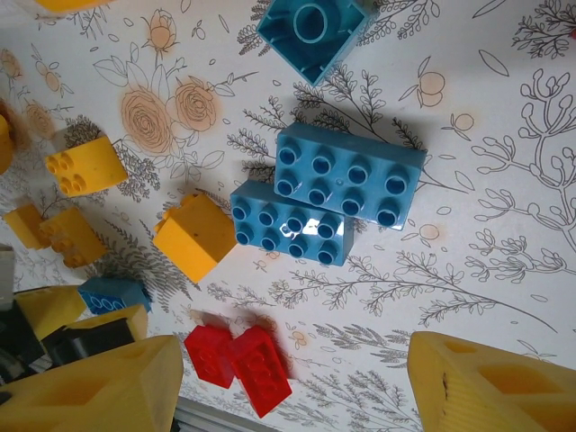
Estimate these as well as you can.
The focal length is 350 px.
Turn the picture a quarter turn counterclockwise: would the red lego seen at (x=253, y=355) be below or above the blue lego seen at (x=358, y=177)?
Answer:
Below
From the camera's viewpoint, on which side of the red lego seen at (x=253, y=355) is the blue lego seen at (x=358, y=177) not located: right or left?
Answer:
Left
